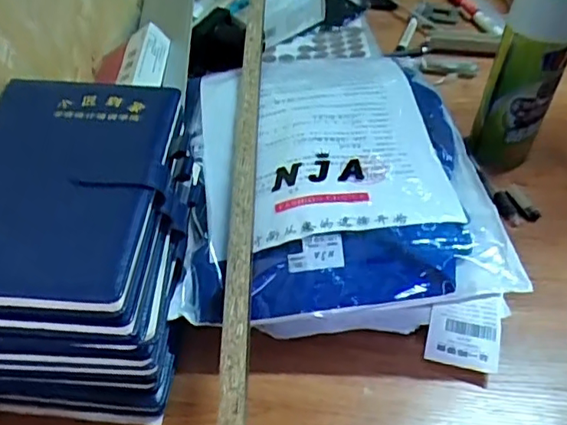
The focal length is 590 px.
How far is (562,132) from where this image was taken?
66.3 cm

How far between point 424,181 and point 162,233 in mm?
216

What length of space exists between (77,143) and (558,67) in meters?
0.45

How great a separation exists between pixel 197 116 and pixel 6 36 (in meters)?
0.18

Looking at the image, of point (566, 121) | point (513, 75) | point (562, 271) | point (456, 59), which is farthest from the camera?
point (456, 59)

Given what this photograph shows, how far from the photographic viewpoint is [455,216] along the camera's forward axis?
0.47 metres

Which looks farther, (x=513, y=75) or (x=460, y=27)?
(x=460, y=27)

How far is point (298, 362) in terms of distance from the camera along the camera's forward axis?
47.9 cm

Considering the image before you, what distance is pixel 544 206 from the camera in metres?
0.61

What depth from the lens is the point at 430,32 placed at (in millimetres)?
813

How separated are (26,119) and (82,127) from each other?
4.4cm

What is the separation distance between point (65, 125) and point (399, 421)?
0.33m

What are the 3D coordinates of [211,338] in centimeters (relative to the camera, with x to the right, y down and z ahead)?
(-5.9, 10.3, 48.0)

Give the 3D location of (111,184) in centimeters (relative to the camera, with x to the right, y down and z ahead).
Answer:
(-11.5, -1.9, 39.0)

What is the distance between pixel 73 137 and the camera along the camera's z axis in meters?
0.42

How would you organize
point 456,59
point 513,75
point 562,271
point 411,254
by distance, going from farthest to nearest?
point 456,59, point 513,75, point 562,271, point 411,254

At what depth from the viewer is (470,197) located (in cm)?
48.5

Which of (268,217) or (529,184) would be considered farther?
(529,184)

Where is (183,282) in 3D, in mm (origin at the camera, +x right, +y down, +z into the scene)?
(-81, 57, 472)

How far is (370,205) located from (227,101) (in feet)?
0.65

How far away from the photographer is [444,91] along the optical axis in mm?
746

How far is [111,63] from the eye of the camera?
0.65m

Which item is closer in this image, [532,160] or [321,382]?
[321,382]
